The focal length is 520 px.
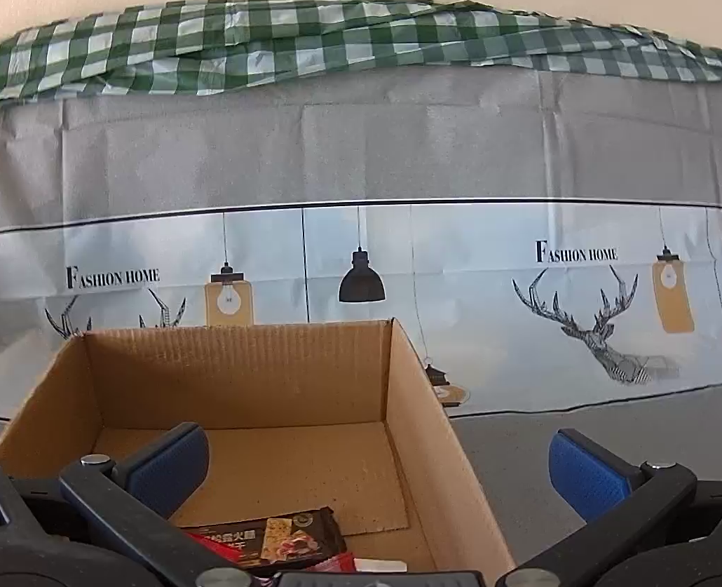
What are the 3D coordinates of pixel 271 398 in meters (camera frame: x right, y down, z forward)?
(-0.078, 0.090, 0.443)

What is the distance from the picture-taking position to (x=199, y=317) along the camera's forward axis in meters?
0.636

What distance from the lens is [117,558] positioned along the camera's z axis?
58 mm

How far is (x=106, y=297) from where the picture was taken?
0.618m

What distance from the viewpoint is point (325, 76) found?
615 millimetres

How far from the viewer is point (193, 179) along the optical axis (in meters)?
0.615

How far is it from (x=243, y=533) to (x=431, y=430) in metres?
0.144

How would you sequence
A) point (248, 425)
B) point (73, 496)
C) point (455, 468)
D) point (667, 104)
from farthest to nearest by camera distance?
point (667, 104), point (248, 425), point (455, 468), point (73, 496)

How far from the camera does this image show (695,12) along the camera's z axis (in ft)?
2.379

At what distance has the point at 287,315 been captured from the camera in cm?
64.6

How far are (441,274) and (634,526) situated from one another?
606 mm

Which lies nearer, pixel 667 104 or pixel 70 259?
pixel 70 259

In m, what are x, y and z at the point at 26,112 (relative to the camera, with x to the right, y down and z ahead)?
(-0.446, -0.242, 0.564)

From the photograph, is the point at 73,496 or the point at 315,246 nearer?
the point at 73,496

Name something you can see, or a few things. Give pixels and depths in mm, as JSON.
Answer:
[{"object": "box", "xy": [427, 419], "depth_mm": 330}, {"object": "green checked cloth", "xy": [315, 41], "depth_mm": 602}, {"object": "printed deer-and-lamp cover", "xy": [385, 272], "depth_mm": 657}, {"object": "dark pack", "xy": [280, 542], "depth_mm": 314}]

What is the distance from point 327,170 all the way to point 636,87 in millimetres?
479

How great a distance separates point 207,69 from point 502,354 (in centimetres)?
49.6

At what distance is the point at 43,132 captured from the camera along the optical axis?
0.573 m
